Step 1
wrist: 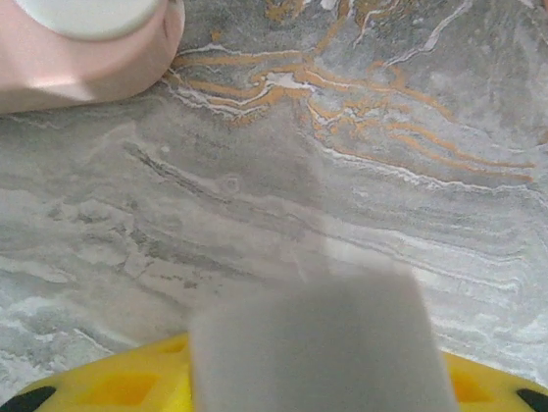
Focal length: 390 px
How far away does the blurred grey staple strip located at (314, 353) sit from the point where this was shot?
It's roughly 6.6 centimeters from the lens.

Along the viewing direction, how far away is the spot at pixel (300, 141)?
The spot at pixel (300, 141) sits about 9.3 centimeters away.

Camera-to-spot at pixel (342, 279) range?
About 9.7 centimeters from the camera.

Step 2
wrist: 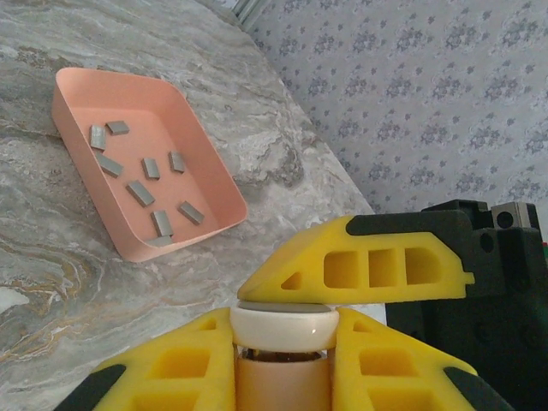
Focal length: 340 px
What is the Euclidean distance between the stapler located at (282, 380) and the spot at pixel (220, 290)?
Roughly 27.7 centimeters in a straight line.

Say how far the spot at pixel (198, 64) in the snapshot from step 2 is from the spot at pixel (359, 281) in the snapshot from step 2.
Best guess: 50.3 centimeters.

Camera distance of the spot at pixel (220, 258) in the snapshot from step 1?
9.2 centimeters, roughly.

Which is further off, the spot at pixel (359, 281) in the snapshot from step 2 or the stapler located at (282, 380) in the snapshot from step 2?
That would be the spot at pixel (359, 281) in the snapshot from step 2.

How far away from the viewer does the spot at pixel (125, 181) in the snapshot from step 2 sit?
I'd estimate 31.5 centimeters.

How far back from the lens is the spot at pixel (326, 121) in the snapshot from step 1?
Looks like 9.3 centimeters.

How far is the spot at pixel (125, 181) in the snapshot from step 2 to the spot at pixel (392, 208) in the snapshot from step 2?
About 55.7 centimeters, straight-line.

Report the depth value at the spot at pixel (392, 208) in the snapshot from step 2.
Roughly 71.4 centimeters from the viewpoint.

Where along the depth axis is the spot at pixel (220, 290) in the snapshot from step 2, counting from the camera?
I'd estimate 32.7 centimeters.

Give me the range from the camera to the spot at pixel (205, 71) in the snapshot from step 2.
Its depth is about 51.9 centimeters.

